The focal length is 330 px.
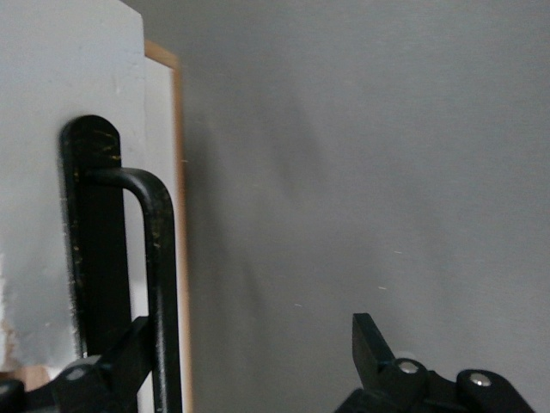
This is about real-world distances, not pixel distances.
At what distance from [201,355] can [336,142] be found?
0.23 m

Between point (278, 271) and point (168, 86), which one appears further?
point (278, 271)

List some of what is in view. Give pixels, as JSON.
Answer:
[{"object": "black wire handle", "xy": [159, 257]}]

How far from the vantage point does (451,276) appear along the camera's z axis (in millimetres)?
249

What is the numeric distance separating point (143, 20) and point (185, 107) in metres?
0.08

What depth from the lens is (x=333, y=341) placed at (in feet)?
0.92

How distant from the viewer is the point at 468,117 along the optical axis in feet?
0.76

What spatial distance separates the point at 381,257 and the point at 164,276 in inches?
7.25

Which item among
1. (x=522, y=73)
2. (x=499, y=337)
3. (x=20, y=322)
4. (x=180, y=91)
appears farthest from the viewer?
(x=180, y=91)

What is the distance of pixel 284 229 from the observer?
279 millimetres

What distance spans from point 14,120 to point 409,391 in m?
0.16

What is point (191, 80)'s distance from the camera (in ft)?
0.92

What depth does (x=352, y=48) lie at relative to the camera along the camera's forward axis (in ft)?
0.81

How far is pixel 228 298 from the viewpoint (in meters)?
0.30

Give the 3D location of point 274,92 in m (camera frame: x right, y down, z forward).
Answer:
(-0.002, -0.094, 0.266)

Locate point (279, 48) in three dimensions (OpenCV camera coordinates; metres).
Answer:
(0.002, -0.126, 0.259)

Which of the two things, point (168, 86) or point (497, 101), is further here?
point (168, 86)

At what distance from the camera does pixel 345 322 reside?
0.28 metres
